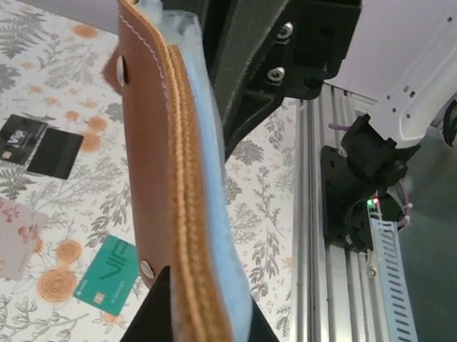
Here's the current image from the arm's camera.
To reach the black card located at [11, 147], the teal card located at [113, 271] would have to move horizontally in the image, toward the left.
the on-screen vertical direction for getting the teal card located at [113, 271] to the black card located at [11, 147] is up
